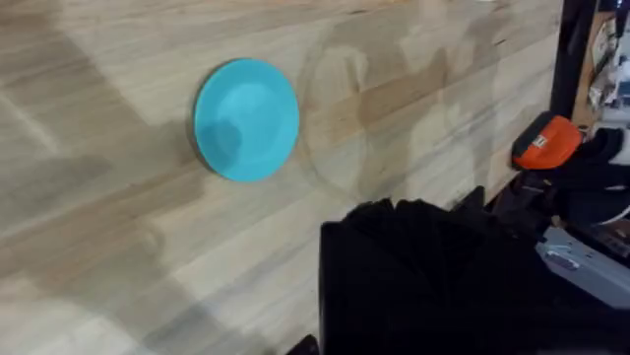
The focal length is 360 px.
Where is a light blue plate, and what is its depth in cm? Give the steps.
Position in the image: (246, 107)
Edges: (246, 59), (246, 180)
Size in the image = 180 - 59 = 121 px
Physical size ≈ 11.4 cm
Depth = focal length * physical size / size in the image = 360 * 11.4 / 121 = 33.9 cm
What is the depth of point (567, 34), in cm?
152.3
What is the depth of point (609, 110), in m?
2.08
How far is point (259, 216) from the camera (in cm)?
38.6
